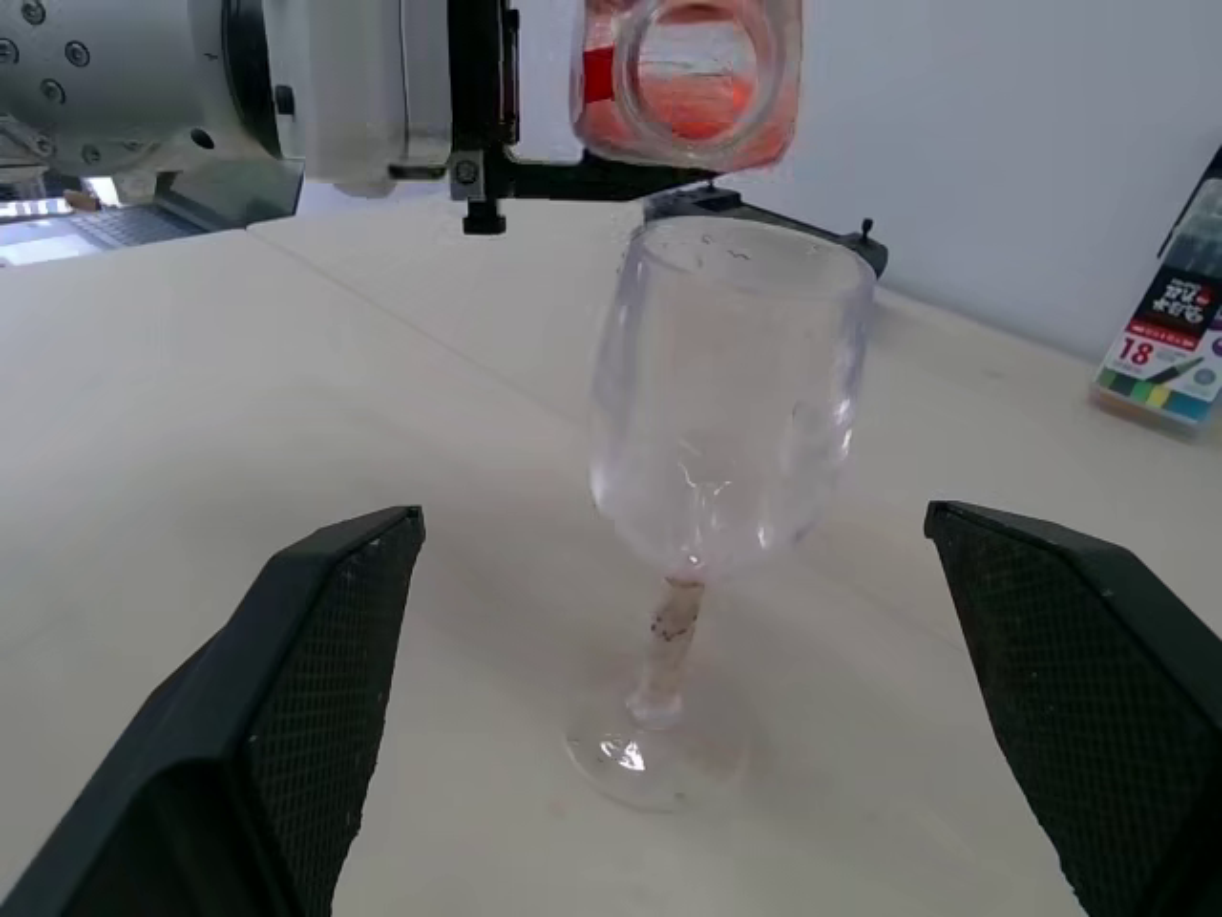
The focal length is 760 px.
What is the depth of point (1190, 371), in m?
0.472
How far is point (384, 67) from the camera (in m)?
0.162
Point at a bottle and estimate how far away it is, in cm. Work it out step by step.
Location: (718, 94)
Edge pixels: (571, 85), (799, 85)
Size in the image = 799 - 571 = 228 px
Actual size ≈ 5.4 cm
Depth = focal length · actual size / size in the image = 760 · 5.4 / 228 = 18.0 cm
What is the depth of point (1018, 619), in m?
0.083
